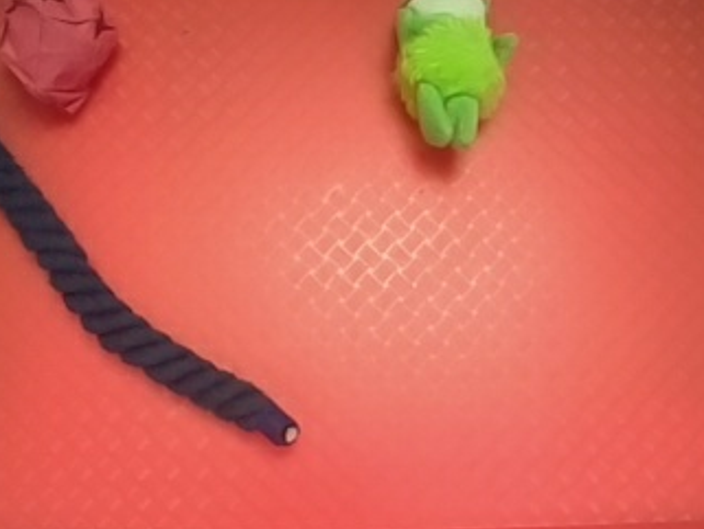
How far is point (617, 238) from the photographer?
0.968 feet

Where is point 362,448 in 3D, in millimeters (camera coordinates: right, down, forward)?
(4, 70, 274)

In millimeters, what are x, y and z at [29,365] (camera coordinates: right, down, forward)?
(-127, 38, 279)

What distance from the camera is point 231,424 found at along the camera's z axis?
0.900ft

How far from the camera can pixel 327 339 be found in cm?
28.3

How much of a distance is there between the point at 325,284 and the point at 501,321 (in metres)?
0.071

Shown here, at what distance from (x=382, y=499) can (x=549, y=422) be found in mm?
72

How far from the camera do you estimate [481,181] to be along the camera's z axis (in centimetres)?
29.9

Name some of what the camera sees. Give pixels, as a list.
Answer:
- blue rope (62, 264)

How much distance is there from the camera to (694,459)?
0.276 meters

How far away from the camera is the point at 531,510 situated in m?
0.270

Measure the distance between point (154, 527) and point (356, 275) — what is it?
0.411 feet

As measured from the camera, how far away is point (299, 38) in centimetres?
31.1

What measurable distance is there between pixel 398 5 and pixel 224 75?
0.255ft

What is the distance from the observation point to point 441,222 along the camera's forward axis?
11.59 inches
